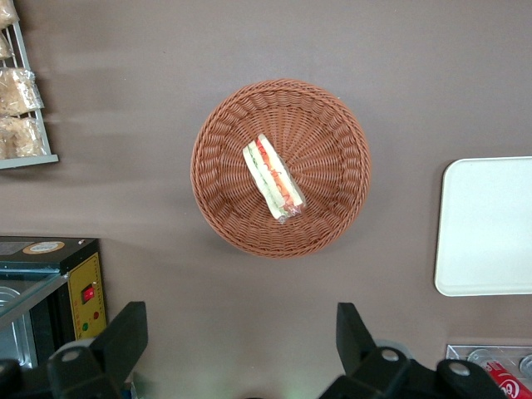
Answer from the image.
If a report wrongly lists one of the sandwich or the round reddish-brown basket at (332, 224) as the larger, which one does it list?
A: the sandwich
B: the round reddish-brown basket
A
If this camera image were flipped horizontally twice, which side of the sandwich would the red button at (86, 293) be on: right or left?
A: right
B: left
B
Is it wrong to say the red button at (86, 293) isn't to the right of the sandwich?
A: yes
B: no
B
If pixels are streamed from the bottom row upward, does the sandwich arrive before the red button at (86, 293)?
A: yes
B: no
B
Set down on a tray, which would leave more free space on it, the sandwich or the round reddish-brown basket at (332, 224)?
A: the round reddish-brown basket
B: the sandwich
B
